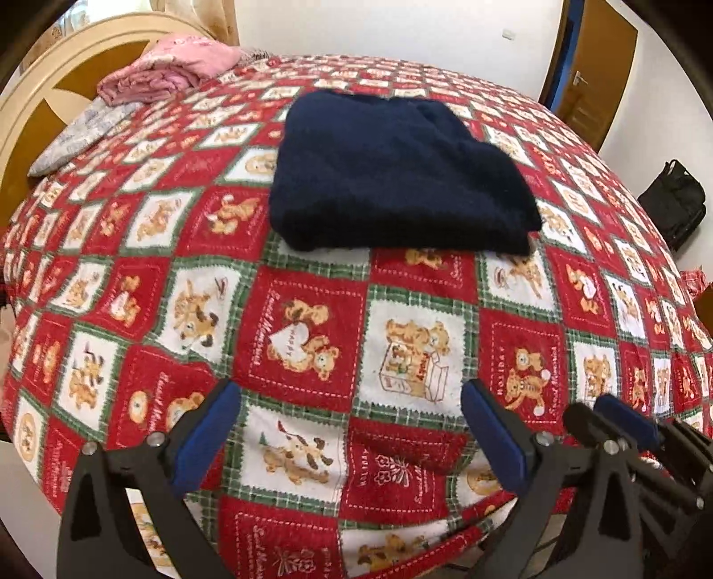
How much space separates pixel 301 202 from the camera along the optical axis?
18.1 centimetres

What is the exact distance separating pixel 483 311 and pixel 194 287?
226mm

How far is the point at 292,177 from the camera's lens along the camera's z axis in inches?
7.71

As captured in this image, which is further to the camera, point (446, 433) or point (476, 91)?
point (476, 91)

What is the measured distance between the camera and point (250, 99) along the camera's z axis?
17.36 inches

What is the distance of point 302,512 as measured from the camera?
132 mm

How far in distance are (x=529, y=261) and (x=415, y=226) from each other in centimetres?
12.4

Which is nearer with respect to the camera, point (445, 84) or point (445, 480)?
point (445, 480)

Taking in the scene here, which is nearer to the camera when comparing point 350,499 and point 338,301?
point 350,499

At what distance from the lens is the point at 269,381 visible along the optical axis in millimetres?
168

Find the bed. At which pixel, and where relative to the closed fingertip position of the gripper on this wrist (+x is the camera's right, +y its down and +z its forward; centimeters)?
[311,339], offset (-2.4, -1.1, 5.0)

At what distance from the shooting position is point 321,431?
158 millimetres

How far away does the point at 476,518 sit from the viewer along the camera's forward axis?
133 millimetres

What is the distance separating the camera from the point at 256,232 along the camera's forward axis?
0.217 metres

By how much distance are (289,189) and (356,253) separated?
0.072m

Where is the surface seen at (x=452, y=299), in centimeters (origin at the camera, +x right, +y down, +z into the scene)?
(7.8, -0.4, 19.4)

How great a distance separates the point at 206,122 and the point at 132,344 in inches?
17.36

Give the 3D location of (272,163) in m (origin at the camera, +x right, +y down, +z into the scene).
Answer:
(-0.087, -0.163, 0.276)
